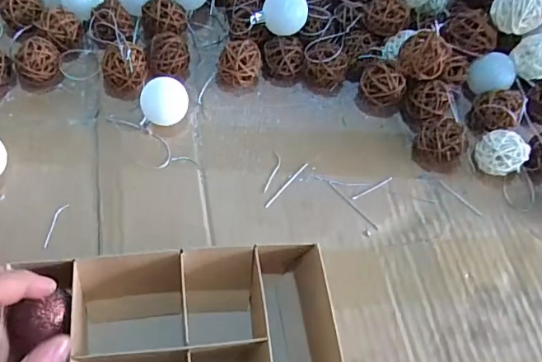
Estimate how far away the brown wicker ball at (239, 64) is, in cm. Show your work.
Edge pixels: (237, 39), (237, 90)
True size ≈ 4.4 cm
Size in pixels = 90 - 39 = 51 px
Focal length ≈ 490 px
Distance from the camera = focal length * true size / size in pixels = 490 * 4.4 / 51 = 42.3 cm
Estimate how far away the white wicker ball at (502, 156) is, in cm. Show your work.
Edge pixels: (473, 153), (530, 153)
True size ≈ 4.7 cm
Size in pixels = 530 - 473 = 57 px
Distance from the camera = focal length * true size / size in pixels = 490 * 4.7 / 57 = 40.4 cm
